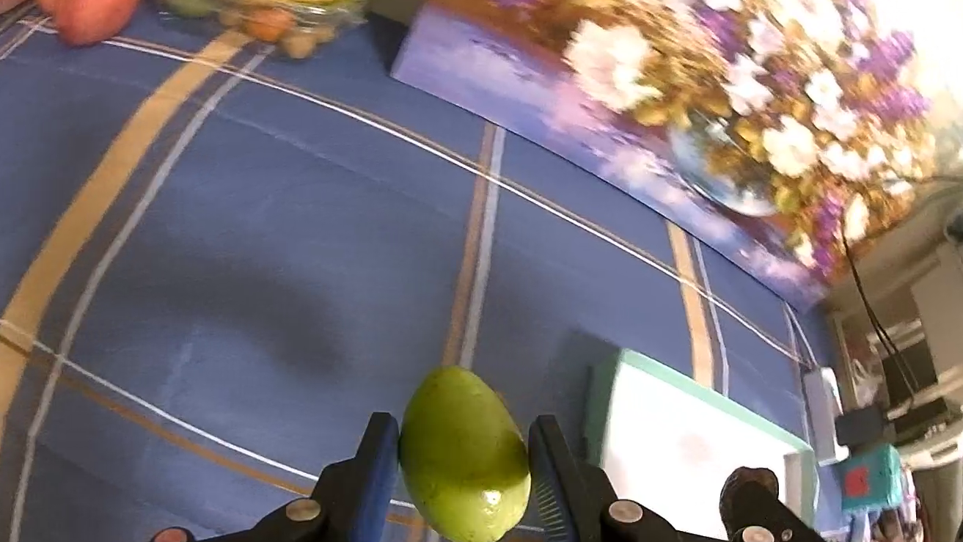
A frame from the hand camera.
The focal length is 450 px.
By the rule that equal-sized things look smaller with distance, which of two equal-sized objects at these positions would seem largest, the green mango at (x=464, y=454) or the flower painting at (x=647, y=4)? The green mango.
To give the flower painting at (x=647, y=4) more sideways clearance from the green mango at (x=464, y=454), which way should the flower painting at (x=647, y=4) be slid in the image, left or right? Right.
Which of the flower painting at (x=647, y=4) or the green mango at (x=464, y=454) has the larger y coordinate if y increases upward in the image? The flower painting.
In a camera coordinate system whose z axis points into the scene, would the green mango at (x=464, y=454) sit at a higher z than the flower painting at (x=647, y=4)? No.
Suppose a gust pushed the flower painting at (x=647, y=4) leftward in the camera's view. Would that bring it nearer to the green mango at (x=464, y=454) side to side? Yes.
